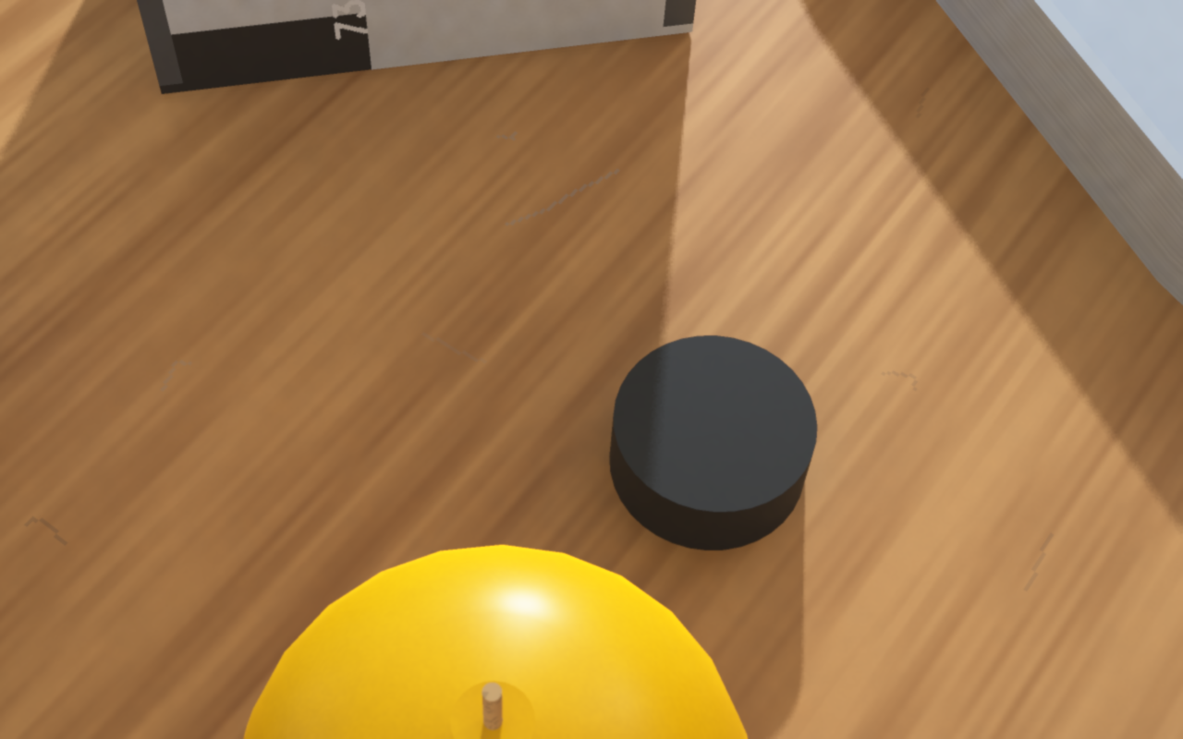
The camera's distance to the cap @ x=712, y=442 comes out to 31 cm.
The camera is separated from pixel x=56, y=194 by 36 cm.
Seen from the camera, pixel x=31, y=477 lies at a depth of 32 cm.
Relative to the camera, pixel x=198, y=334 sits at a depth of 34 cm.
